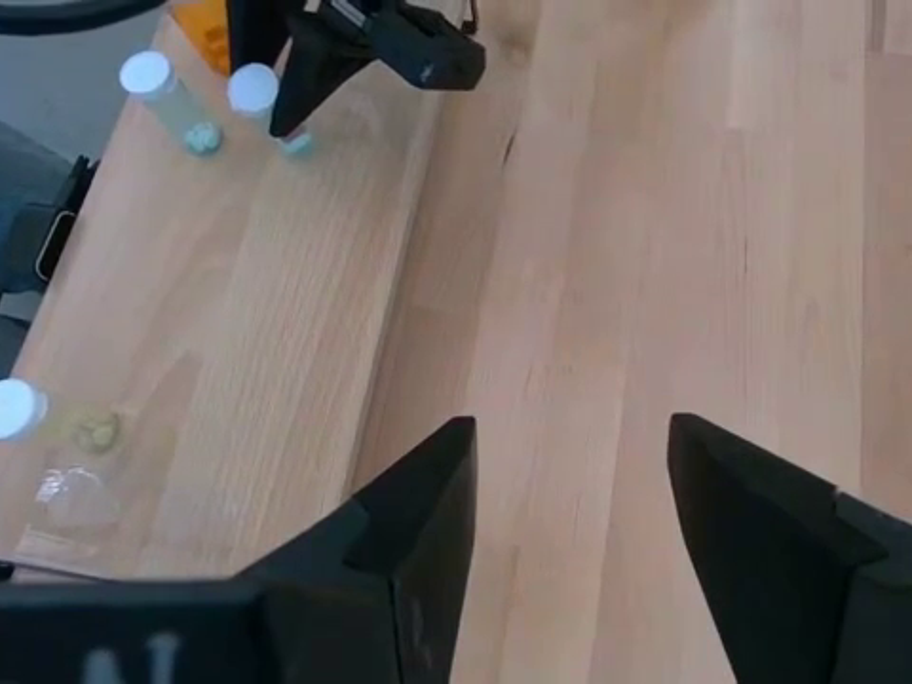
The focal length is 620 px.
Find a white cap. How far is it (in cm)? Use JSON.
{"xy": [12, 405], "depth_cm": 26.6}
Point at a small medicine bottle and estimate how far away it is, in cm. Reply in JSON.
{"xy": [151, 82], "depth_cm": 31.7}
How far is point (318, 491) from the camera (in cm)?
31.4
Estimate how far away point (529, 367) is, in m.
0.38
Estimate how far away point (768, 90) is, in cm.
43.5
